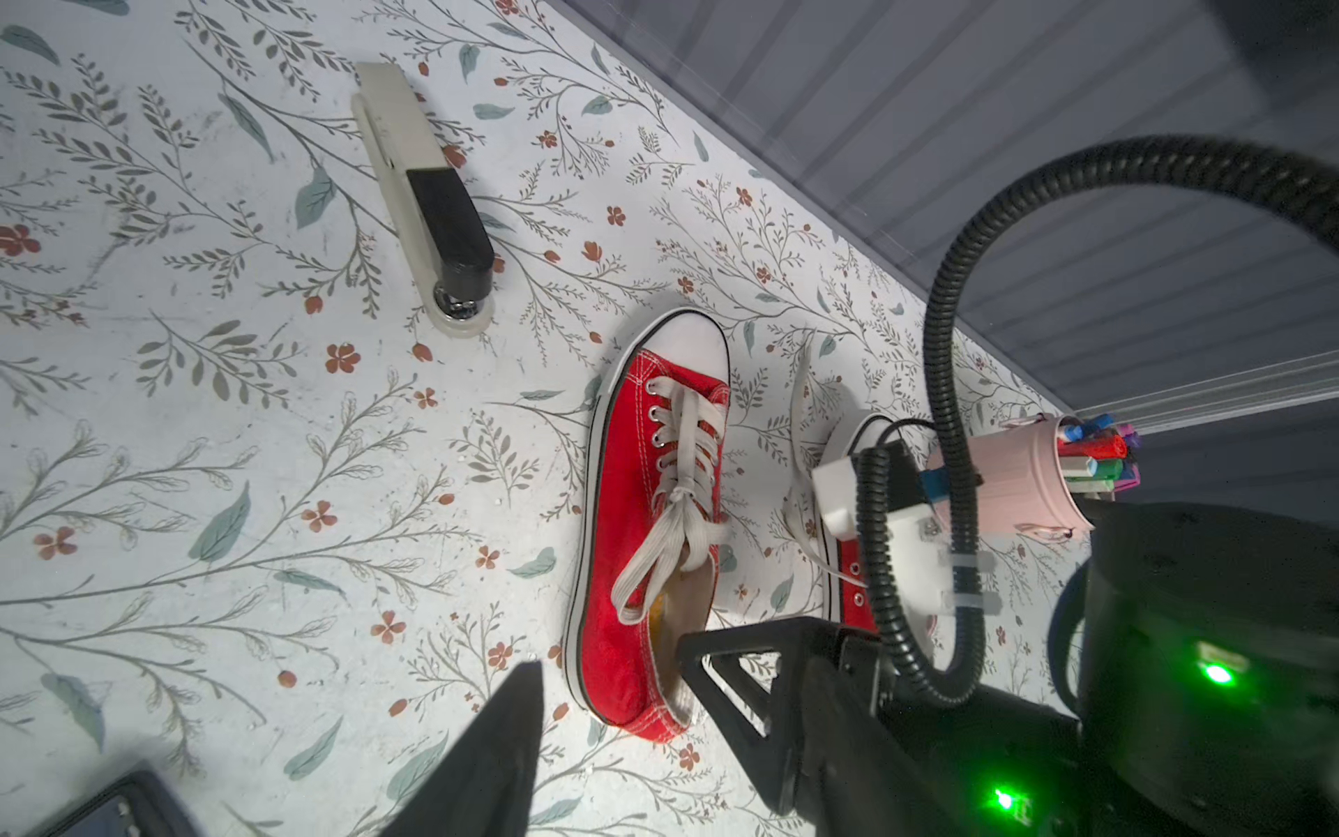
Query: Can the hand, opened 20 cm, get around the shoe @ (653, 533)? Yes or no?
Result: yes
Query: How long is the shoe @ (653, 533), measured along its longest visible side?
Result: 250 mm
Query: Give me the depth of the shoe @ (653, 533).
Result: 246 mm
